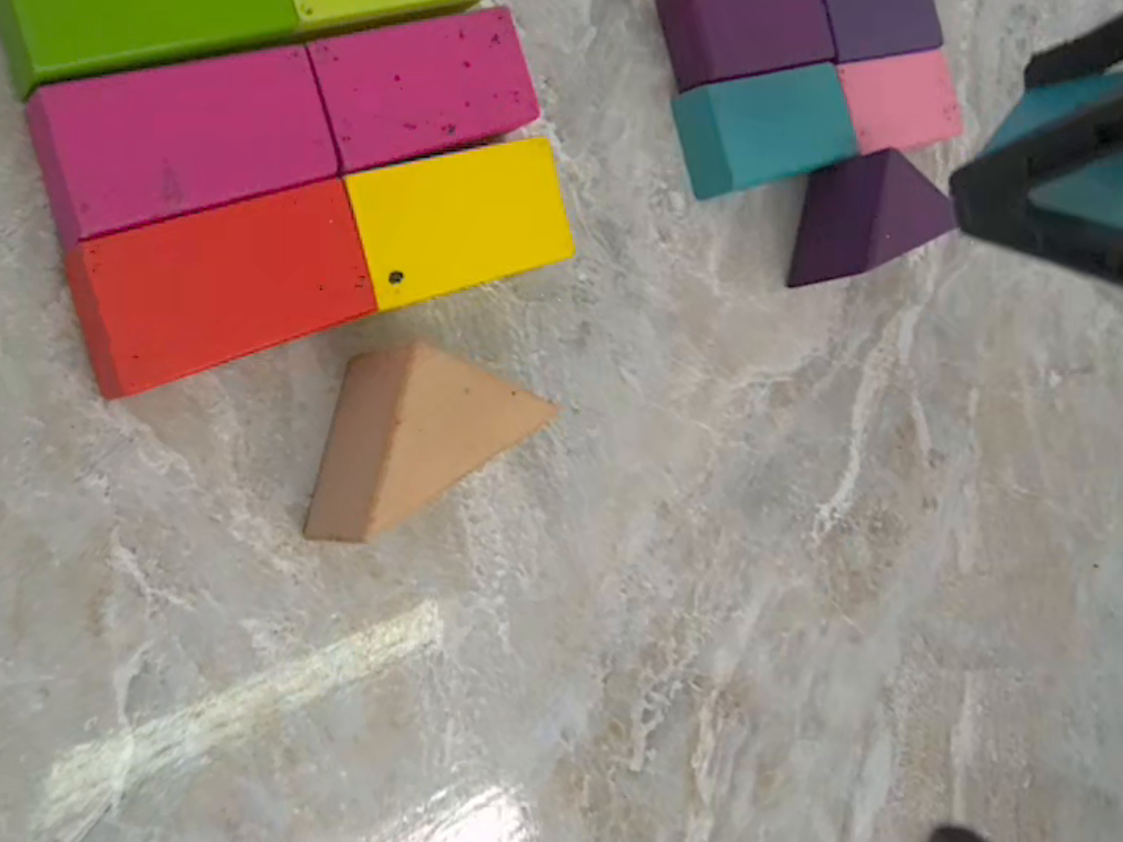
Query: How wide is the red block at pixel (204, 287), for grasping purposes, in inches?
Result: around 1 inch
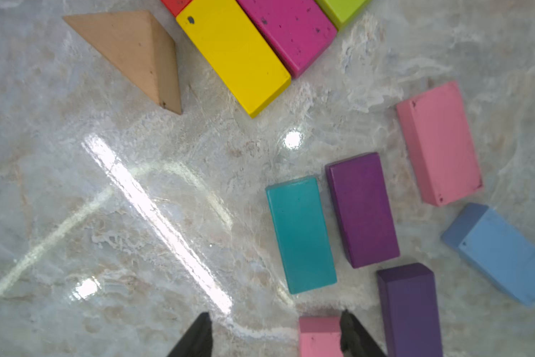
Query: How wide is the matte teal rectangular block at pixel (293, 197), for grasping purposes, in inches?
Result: around 1 inch
